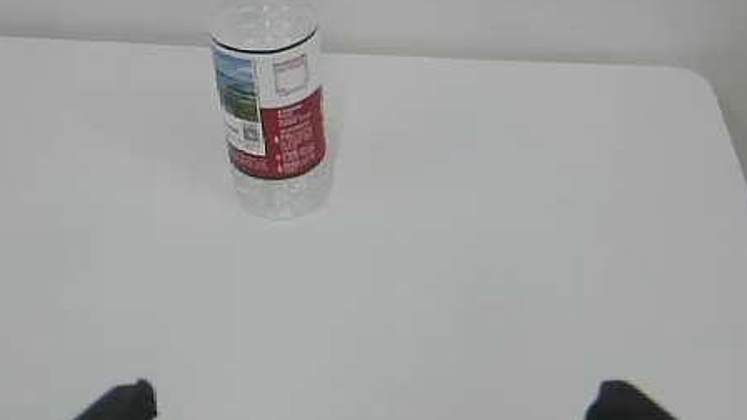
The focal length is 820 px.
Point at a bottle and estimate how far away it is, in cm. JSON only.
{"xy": [264, 29], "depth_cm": 43.2}
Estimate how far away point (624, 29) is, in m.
0.636
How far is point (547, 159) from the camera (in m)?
0.561
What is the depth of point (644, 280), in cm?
48.0
